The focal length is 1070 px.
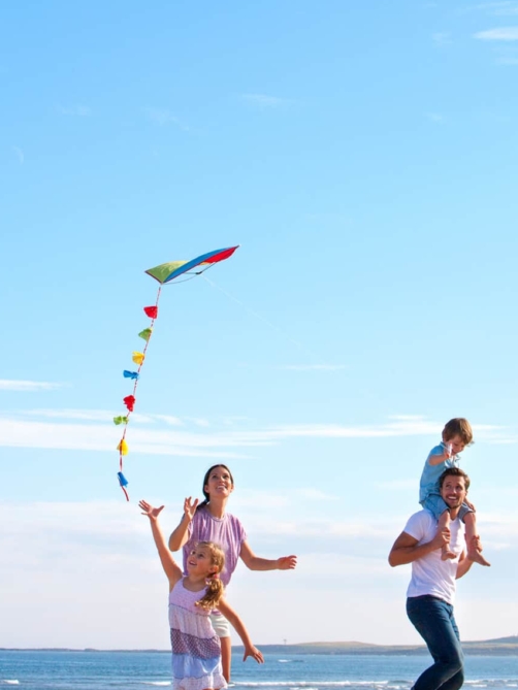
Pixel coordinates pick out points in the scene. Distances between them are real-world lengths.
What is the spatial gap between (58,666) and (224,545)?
71710 mm

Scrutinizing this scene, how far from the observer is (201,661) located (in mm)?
6370

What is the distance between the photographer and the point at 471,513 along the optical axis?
6874 mm

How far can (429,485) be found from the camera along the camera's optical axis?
7.03 metres

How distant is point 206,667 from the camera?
637 centimetres

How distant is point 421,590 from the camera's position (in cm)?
662

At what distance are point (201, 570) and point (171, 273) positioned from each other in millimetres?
3004

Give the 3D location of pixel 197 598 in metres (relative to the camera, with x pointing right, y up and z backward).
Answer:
(-0.37, -1.54, -6.47)

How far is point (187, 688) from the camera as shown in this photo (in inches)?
247

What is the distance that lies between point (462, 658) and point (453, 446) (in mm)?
1354

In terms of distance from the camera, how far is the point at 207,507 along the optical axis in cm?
686

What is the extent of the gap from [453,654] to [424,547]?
2.18 ft

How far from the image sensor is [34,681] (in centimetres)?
4151

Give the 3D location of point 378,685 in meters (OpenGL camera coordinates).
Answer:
(3.52, -10.05, -31.38)

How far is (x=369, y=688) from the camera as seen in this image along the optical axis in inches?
1152

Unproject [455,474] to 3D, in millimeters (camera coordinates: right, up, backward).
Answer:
(1264, -839, -6822)
